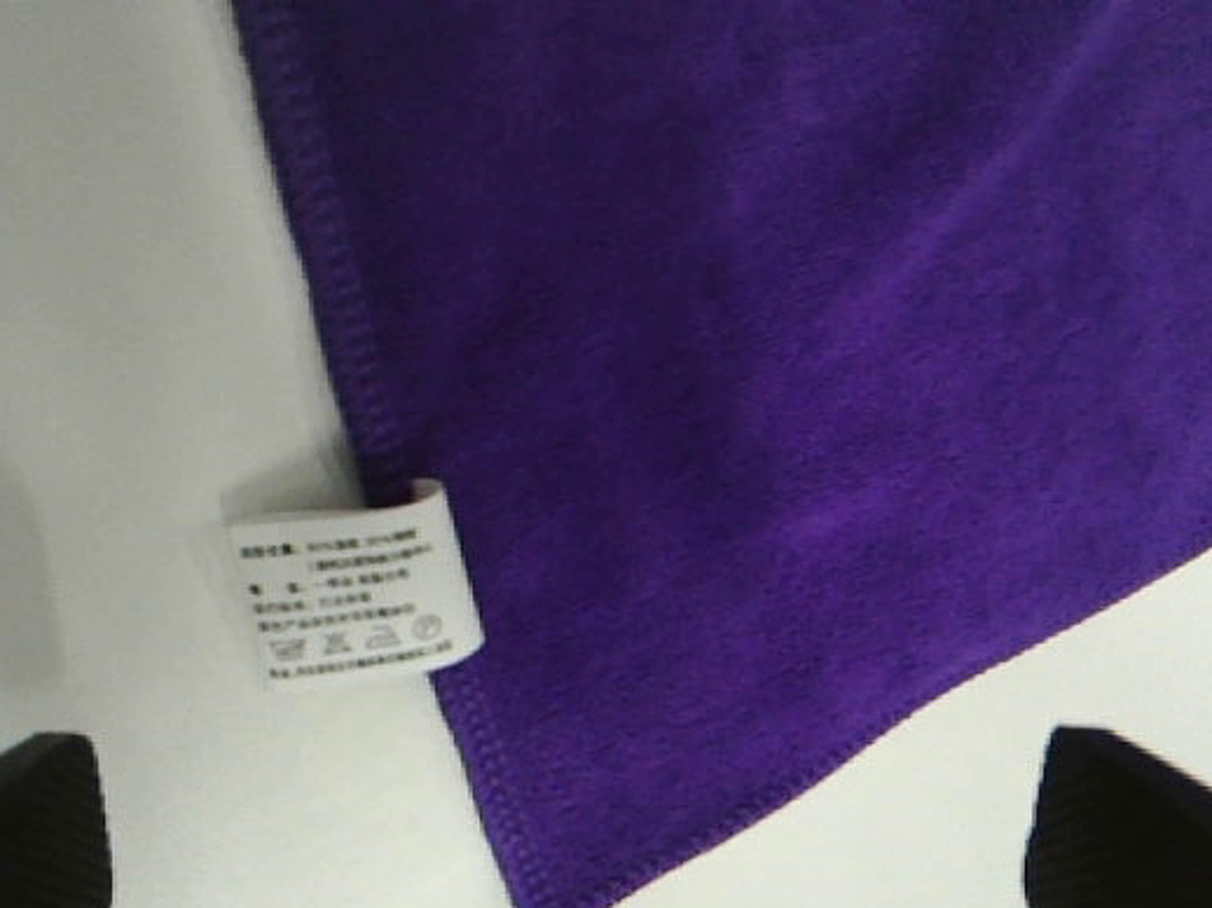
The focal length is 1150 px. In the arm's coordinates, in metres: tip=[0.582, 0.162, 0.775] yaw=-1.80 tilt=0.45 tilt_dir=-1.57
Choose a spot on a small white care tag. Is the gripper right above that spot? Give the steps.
Small white care tag: pixel (359, 595)
Spot straight below the gripper: (435, 669)
Offset right in the picture ≈ -0.010 m
Offset up in the picture ≈ 0.012 m
Picture right, in the arm's axes = (cos(yaw), sin(yaw)) = (cos(-1.80), sin(-1.80)) = (-0.227, -0.974)
Picture up, in the arm's axes = (-sin(yaw), cos(yaw)) = (0.974, -0.227)
Move = offset right * picture right + offset up * picture up = -0.010 * (-0.227, -0.974) + 0.012 * (0.974, -0.227) = (0.014, 0.007) m
Target = tip + move = (0.582, 0.162) + (0.014, 0.007) = (0.596, 0.169) m
Length of the move = sqrt(0.014^2 + 0.007^2) = 0.016 m
Lined up (within 0.02 m)? 0.016 < 0.02, so yes
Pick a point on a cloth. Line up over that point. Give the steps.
Cloth: pixel (822, 345)
Spot straight below the gripper: (435, 669)
Offset right in the picture ≈ 0.068 m
Offset up in the picture ≈ 0.040 m
Picture right, in the arm's axes = (cos(yaw), sin(yaw)) = (cos(-1.80), sin(-1.80)) = (-0.227, -0.974)
Picture up, in the arm's axes = (-sin(yaw), cos(yaw)) = (0.974, -0.227)
Move = offset right * picture right + offset up * picture up = 0.068 * (-0.227, -0.974) + 0.040 * (0.974, -0.227) = (0.024, -0.075) m
Target = tip + move = (0.582, 0.162) + (0.024, -0.075) = (0.606, 0.087) m
Length of the move = sqrt(0.024^2 + (-0.075)^2) = 0.079 m
Lined up to begin with (within 0.02 m)? 0.079 >= 0.02, so no
